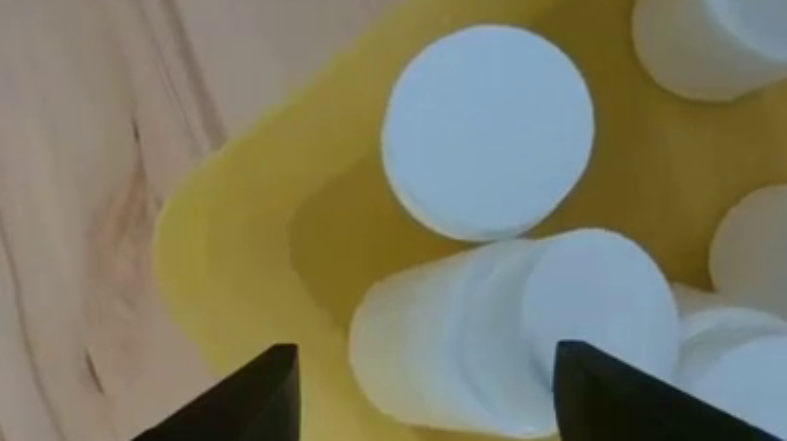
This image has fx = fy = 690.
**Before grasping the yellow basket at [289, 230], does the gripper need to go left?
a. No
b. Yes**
b. Yes

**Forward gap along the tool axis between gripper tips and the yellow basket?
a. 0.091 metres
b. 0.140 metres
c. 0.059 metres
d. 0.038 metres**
a. 0.091 metres

